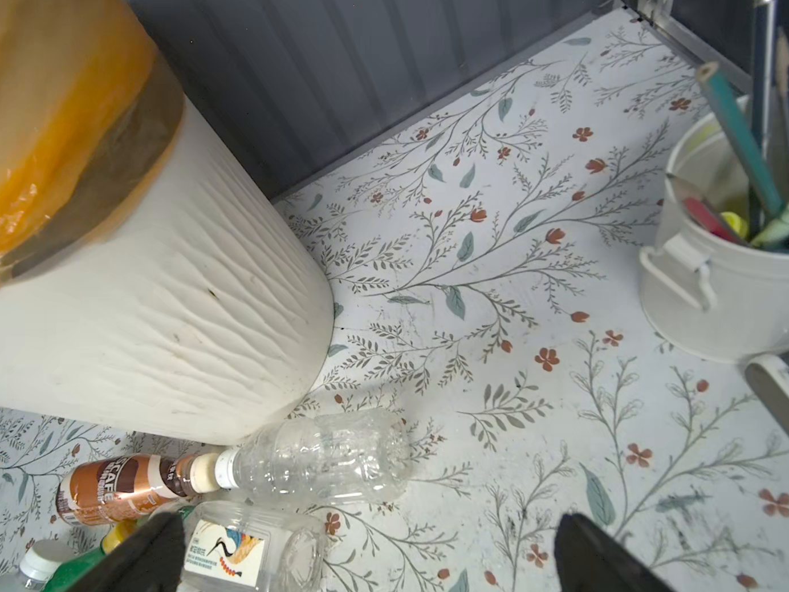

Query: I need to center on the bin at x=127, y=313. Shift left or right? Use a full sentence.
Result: Relative to the gripper, the bin at x=127, y=313 is on the left.
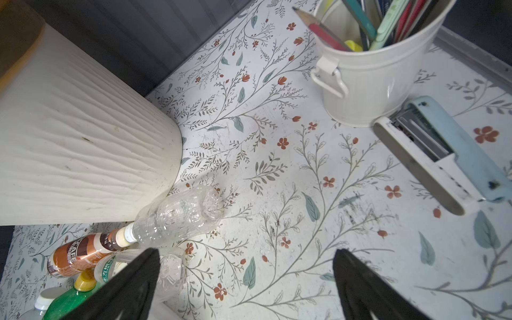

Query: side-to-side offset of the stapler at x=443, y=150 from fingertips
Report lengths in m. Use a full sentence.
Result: The sideways correction needed to align the end effector with the stapler at x=443, y=150 is 0.181 metres to the right.
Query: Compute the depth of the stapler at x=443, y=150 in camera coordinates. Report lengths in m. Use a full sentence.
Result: The distance from the camera to the stapler at x=443, y=150 is 0.162 metres.
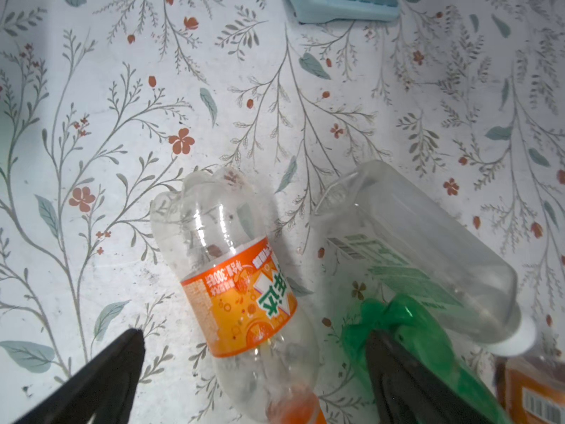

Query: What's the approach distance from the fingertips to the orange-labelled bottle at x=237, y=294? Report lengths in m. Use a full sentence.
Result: The forward offset of the orange-labelled bottle at x=237, y=294 from the gripper's fingertips along the gripper's axis is 0.024 metres.
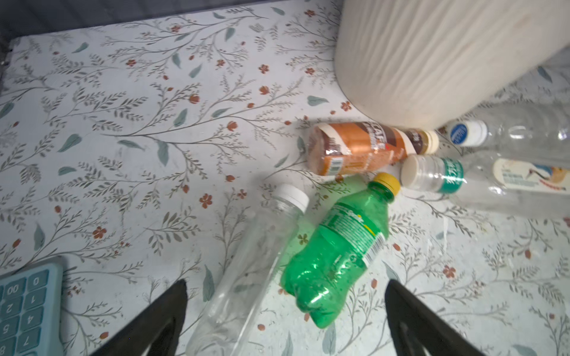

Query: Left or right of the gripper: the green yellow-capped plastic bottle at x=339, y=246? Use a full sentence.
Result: Compared with the jaws, the green yellow-capped plastic bottle at x=339, y=246 is off to the right.
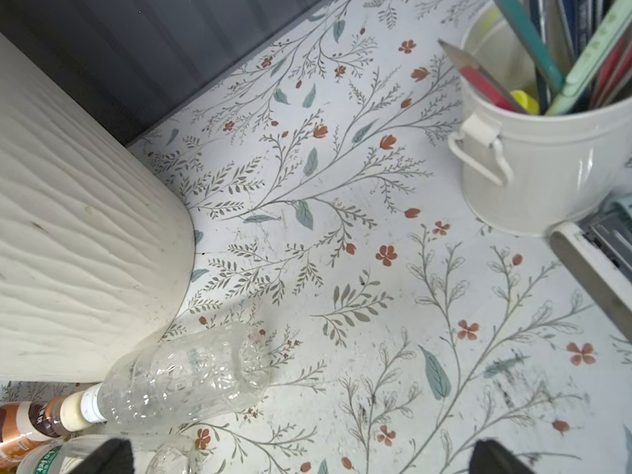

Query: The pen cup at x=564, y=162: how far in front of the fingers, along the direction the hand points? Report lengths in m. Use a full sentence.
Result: Moving straight along its axis, the tool tip reaches the level of the pen cup at x=564, y=162 after 0.112 metres.
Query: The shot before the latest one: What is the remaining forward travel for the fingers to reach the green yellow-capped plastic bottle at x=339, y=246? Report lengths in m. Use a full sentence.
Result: Along the tool axis, the green yellow-capped plastic bottle at x=339, y=246 sits beyond the tool tip by 0.075 metres.
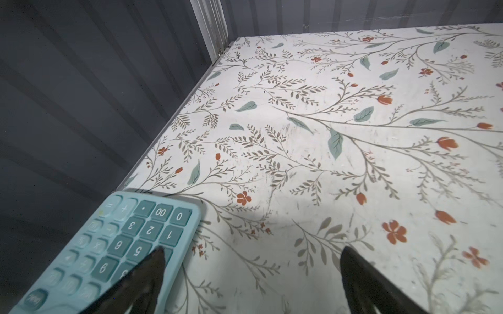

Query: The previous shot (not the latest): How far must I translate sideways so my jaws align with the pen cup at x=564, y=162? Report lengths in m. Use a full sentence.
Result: Compared with the fingertips, the pen cup at x=564, y=162 sits off to the side by 0.134 metres to the right.
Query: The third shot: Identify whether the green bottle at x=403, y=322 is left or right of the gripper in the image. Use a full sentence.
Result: The green bottle at x=403, y=322 is positioned to the gripper's right.
